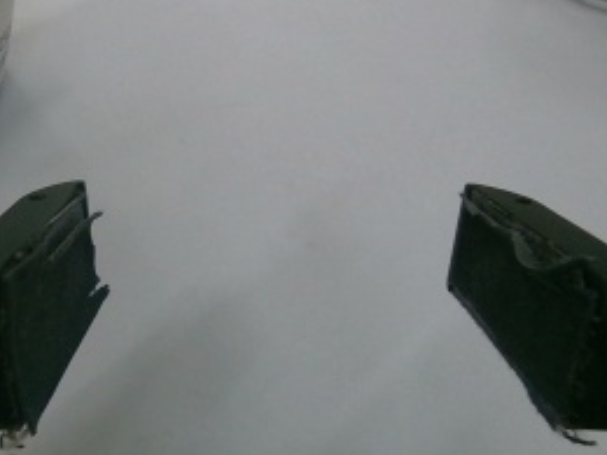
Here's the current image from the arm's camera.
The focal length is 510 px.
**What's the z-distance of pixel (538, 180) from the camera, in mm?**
about 194 millimetres

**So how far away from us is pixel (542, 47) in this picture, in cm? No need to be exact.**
about 24 centimetres

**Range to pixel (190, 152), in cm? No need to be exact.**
about 17 centimetres

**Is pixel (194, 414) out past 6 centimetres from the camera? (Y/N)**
Y

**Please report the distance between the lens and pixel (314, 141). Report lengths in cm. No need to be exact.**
about 18 centimetres

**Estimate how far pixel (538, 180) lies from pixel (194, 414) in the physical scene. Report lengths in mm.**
about 145 millimetres

